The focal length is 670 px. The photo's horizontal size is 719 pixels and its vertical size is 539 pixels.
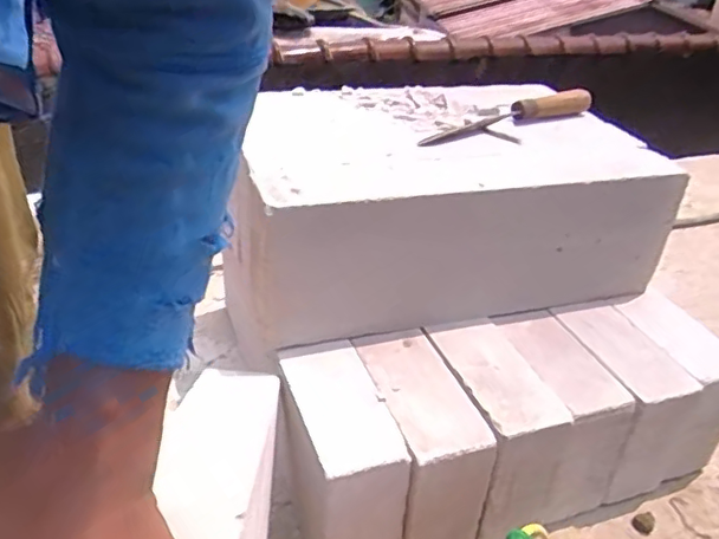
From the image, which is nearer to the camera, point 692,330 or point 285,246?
point 285,246

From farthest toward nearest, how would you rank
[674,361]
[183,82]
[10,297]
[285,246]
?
[674,361]
[285,246]
[10,297]
[183,82]

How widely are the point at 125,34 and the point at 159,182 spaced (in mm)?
66

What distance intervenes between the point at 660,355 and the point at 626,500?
21.4 centimetres

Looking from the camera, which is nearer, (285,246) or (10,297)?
(10,297)

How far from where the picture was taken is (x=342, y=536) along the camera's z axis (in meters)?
0.76

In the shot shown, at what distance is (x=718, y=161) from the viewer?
1968mm

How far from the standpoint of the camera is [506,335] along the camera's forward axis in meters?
0.93

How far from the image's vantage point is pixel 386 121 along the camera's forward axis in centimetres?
101.7

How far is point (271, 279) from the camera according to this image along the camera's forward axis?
0.81m

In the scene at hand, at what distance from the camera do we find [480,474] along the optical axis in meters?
0.78

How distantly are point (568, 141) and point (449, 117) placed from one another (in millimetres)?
182

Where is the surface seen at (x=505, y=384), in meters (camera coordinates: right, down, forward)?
(0.179, 0.142, 0.819)

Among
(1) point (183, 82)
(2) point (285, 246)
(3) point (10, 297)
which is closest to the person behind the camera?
(1) point (183, 82)

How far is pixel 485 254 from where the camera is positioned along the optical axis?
2.984 ft

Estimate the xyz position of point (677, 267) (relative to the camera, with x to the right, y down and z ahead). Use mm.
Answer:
(710, -4, 1492)

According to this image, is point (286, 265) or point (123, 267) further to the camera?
point (286, 265)

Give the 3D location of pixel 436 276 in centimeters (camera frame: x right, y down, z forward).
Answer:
(10.5, 0.9, 90.4)

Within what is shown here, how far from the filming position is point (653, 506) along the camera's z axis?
935mm

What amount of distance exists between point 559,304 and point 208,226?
72.1 centimetres

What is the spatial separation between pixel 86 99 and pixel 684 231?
62.86 inches

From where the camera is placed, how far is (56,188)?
1.082 feet

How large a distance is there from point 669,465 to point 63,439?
89.0 centimetres
